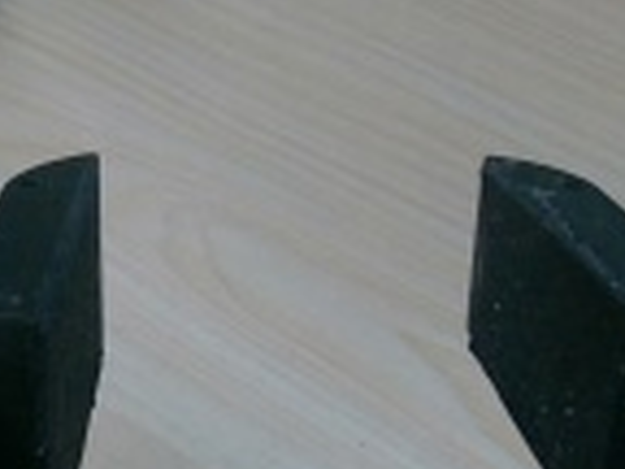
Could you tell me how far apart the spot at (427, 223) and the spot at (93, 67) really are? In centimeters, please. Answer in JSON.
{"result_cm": 12.9}
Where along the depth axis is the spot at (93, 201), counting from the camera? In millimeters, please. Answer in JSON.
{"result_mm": 92}
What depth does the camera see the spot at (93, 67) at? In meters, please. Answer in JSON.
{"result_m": 0.329}
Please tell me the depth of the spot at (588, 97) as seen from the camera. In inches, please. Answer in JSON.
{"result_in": 14.9}
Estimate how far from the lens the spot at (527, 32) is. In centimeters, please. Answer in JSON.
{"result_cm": 39.5}
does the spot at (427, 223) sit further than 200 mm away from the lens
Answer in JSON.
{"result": true}
